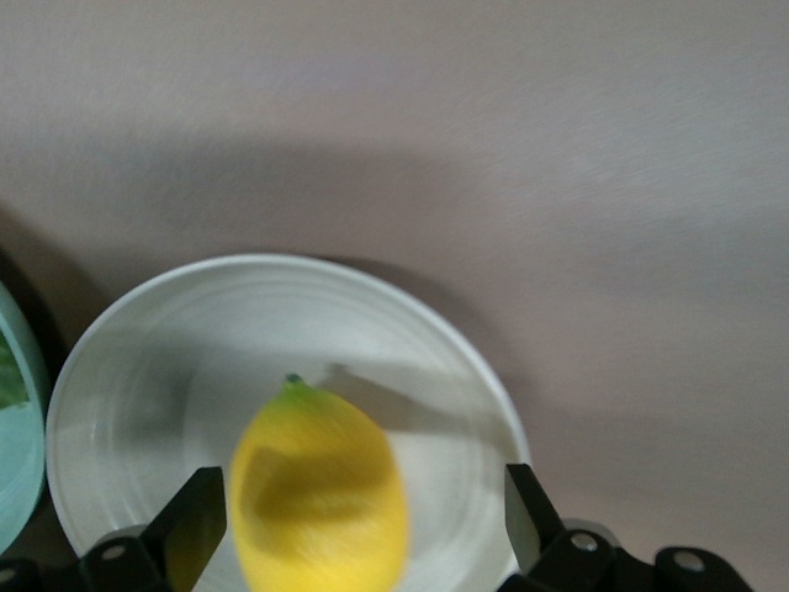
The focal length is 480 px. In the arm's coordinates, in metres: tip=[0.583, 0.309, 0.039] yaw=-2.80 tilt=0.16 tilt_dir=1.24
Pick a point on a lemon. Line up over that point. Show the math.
Lemon: at (318, 512)
Where the gripper would land: (366, 471)
Offset right in the image ≈ -0.013 m
Offset up in the image ≈ -0.005 m
Image right, in the arm's axes = (cos(yaw), sin(yaw)) = (cos(-2.80), sin(-2.80)) = (-0.942, -0.335)
Image up, in the arm's axes = (-sin(yaw), cos(yaw)) = (0.335, -0.942)
Move = offset right * image right + offset up * image up = -0.013 * (-0.942, -0.335) + (-0.005) * (0.335, -0.942) = (0.011, 0.009) m
New position = tip + move = (0.583, 0.309) + (0.011, 0.009) = (0.594, 0.318) m
Length of the move = sqrt(0.011^2 + 0.009^2) = 0.014 m
Already lined up (within 0.02 m)? 0.014 < 0.02, so yes
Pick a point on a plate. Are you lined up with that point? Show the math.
Plate: at (160, 389)
Where the gripper would land: (366, 471)
Offset right in the image ≈ -0.090 m
Offset up in the image ≈ 0.014 m
Image right, in the arm's axes = (cos(yaw), sin(yaw)) = (cos(-2.80), sin(-2.80)) = (-0.942, -0.335)
Image up, in the arm's axes = (-sin(yaw), cos(yaw)) = (0.335, -0.942)
Move = offset right * image right + offset up * image up = -0.090 * (-0.942, -0.335) + 0.014 * (0.335, -0.942) = (0.089, 0.017) m
New position = tip + move = (0.583, 0.309) + (0.089, 0.017) = (0.672, 0.326) m
Length of the move = sqrt(0.089^2 + 0.017^2) = 0.091 m
Lined up (within 0.02 m)? 0.091 >= 0.02, so no
